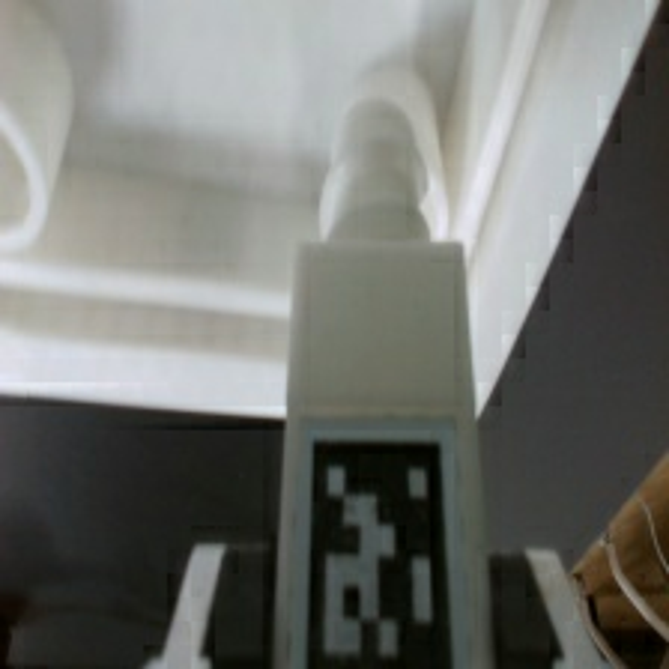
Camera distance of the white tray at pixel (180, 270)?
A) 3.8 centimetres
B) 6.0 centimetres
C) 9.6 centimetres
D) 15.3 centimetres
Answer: D
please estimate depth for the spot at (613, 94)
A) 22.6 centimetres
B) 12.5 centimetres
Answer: B
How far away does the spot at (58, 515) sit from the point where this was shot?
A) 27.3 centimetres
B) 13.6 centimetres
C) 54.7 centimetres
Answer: A
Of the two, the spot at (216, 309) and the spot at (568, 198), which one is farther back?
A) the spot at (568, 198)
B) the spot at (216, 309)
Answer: B
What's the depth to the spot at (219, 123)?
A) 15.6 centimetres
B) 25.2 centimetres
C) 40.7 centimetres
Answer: A
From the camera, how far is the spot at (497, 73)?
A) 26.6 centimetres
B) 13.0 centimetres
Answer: B
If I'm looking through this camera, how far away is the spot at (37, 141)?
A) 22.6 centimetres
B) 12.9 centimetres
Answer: B
